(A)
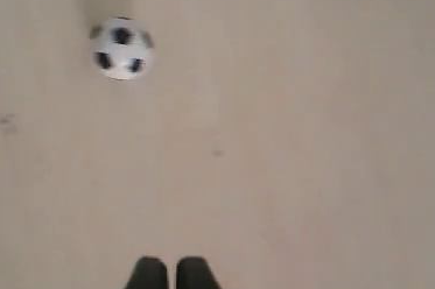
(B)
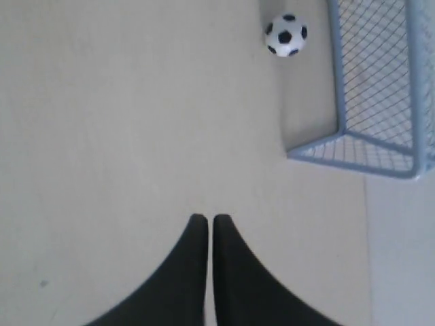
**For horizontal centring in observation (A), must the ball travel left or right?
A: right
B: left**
A

